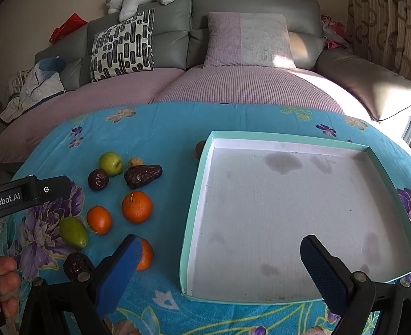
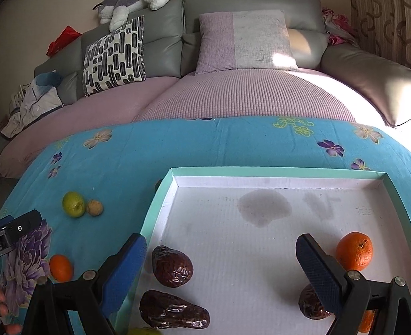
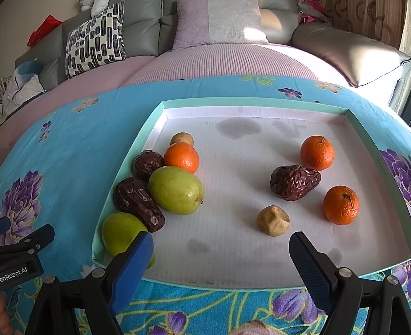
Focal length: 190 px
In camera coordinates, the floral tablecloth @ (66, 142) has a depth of 29.3 centimeters.
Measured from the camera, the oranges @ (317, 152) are 16.4 centimeters away.
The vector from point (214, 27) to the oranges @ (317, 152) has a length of 73.1 centimeters.
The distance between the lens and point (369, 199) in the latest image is 14.6 centimeters.
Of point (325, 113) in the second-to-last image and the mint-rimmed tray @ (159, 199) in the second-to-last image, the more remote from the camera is point (325, 113) in the second-to-last image.
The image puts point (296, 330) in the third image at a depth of 8.5 centimeters.
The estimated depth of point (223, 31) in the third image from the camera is 62.7 centimeters.
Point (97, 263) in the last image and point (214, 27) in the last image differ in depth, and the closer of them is point (97, 263) in the last image.
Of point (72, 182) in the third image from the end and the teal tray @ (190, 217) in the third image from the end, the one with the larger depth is point (72, 182) in the third image from the end.
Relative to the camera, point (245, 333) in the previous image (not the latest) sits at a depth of 10.6 centimeters.
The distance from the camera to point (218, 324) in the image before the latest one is 11.6 centimeters.
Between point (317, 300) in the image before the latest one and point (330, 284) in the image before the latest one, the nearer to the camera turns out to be point (330, 284) in the image before the latest one.
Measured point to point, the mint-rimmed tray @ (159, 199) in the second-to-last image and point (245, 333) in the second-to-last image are 15.7 centimeters apart.
